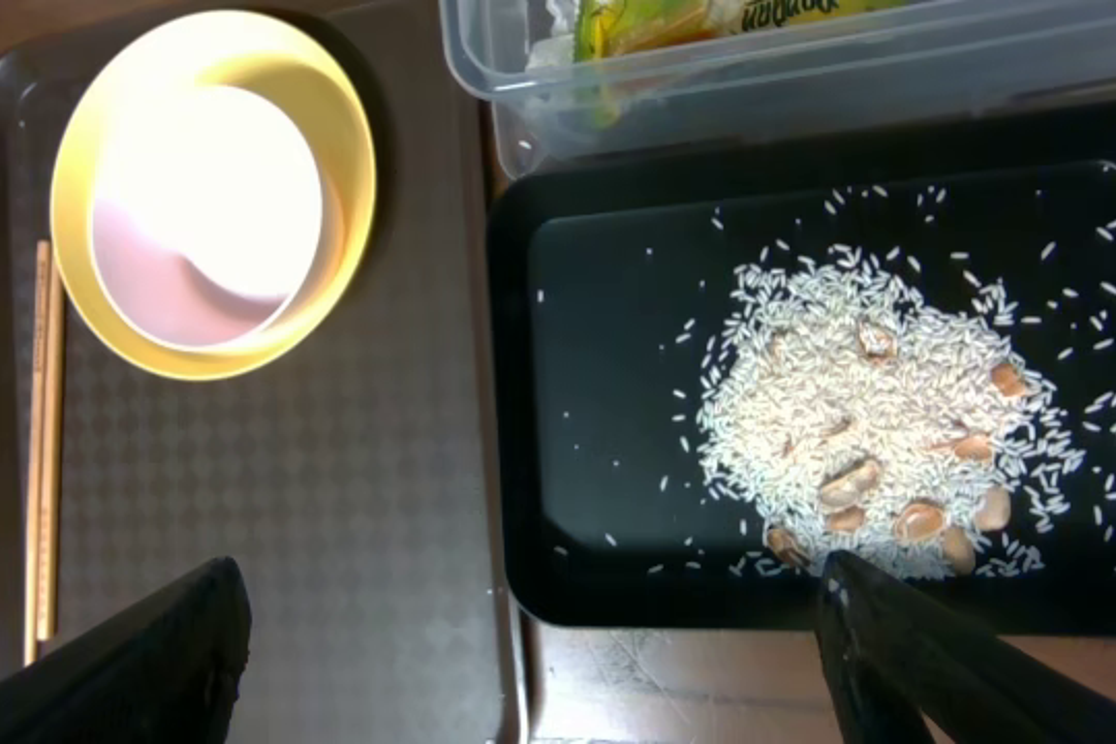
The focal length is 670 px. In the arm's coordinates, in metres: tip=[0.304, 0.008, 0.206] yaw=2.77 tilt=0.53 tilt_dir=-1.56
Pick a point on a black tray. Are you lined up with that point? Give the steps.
Black tray: at (1083, 164)
Where the gripper would land: (621, 475)
Offset right in the picture ≈ 0.183 m
Offset up in the picture ≈ 0.128 m
Picture right, in the arm's axes = (cos(yaw), sin(yaw)) = (cos(2.77), sin(2.77)) = (-0.932, 0.363)
Picture up, in the arm's axes = (-sin(yaw), cos(yaw)) = (-0.363, -0.932)
Move = offset right · picture right + offset up · picture up = 0.183 · (-0.932, 0.363) + 0.128 · (-0.363, -0.932) = (-0.217, -0.053) m
Target = tip + move = (0.304, 0.008) + (-0.217, -0.053) = (0.087, -0.045) m
Distance to move = √((-0.217)² + (-0.053)²) = 0.223 m
Lined up (within 0.02 m)? 0.223 ≥ 0.02, so no
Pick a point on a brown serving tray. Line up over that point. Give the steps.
Brown serving tray: at (306, 468)
Where the gripper would land: (621, 475)
Offset right in the picture ≈ -0.157 m
Offset up in the picture ≈ -0.001 m
Picture right, in the arm's axes = (cos(yaw), sin(yaw)) = (cos(2.77), sin(2.77)) = (-0.932, 0.363)
Picture up, in the arm's axes = (-sin(yaw), cos(yaw)) = (-0.363, -0.932)
Move = offset right · picture right + offset up · picture up = -0.157 · (-0.932, 0.363) + (-0.001) · (-0.363, -0.932) = (0.147, -0.056) m
Target = tip + move = (0.304, 0.008) + (0.147, -0.056) = (0.451, -0.048) m
Distance to move = √(0.147² + (-0.056)²) = 0.157 m
Lined up before the move (within 0.02 m)? 0.157 ≥ 0.02, so no
